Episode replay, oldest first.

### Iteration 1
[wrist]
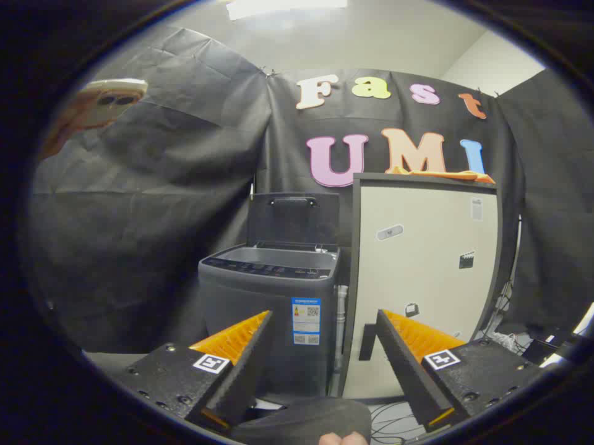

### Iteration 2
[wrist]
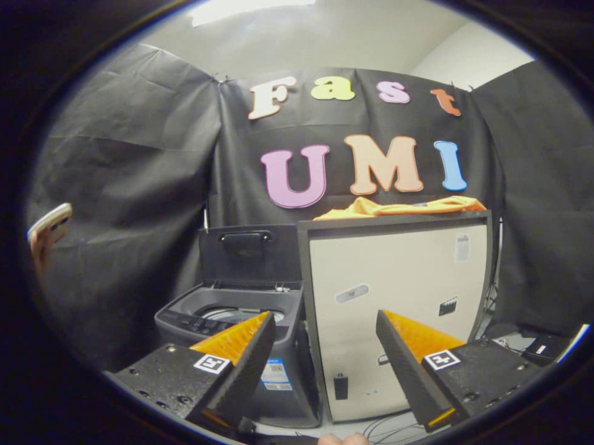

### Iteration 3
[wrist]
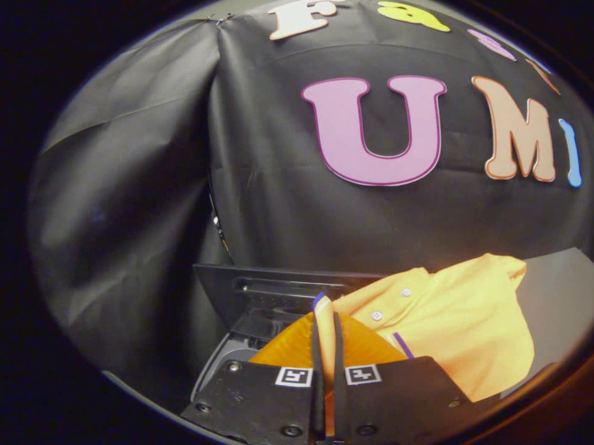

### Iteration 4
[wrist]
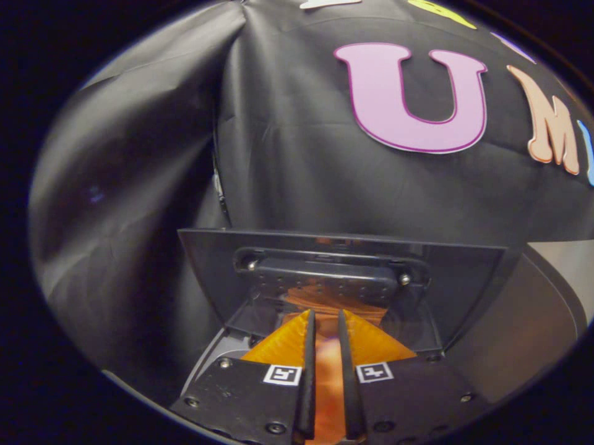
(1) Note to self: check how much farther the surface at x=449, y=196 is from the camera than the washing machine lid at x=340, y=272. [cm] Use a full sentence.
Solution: The depth of the surface at x=449, y=196 exceeds that of the washing machine lid at x=340, y=272 by 15.9 centimeters.
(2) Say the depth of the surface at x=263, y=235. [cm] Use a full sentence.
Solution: The estimated depth of the surface at x=263, y=235 from the camera is 17.6 centimeters.
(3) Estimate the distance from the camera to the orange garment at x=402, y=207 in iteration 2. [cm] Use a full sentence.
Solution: Seen from the camera, the orange garment at x=402, y=207 in iteration 2 lies at a depth of 29.1 centimeters.
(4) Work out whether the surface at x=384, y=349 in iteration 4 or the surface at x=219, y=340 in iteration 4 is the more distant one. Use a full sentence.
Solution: As for the surface at x=384, y=349 in iteration 4 and the surface at x=219, y=340 in iteration 4, the farther away is the surface at x=219, y=340 in iteration 4.
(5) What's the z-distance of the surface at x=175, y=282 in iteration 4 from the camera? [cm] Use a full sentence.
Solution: The depth of the surface at x=175, y=282 in iteration 4 is 30.7 centimeters.
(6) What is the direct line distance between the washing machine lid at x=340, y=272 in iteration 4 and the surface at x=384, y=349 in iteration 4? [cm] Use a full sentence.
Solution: The distance separating the washing machine lid at x=340, y=272 in iteration 4 and the surface at x=384, y=349 in iteration 4 is roughly 8.2 centimeters.
